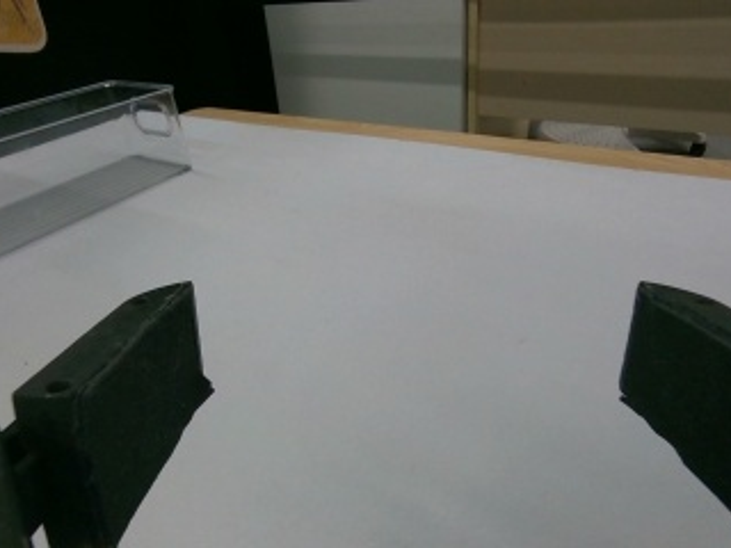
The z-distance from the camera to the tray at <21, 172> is 35.5 cm.
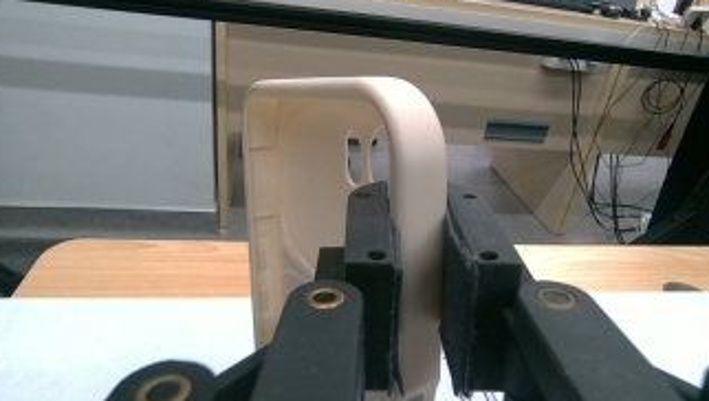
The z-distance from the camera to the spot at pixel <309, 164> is 15.6 cm.
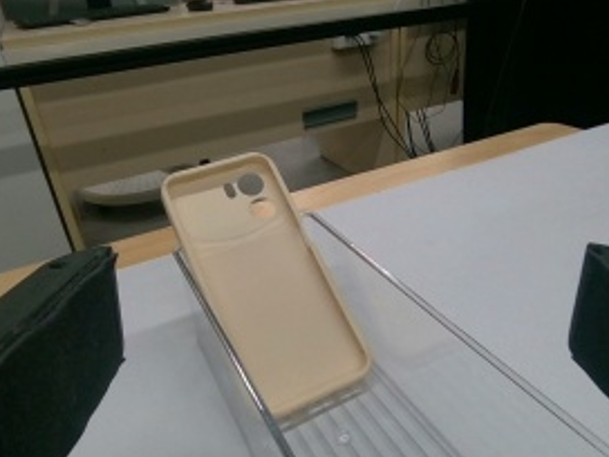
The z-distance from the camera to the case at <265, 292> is 30.5 cm.
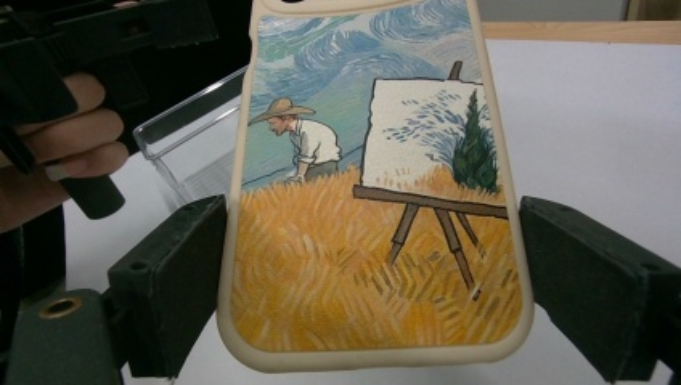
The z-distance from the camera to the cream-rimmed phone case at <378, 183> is 8.6 cm.
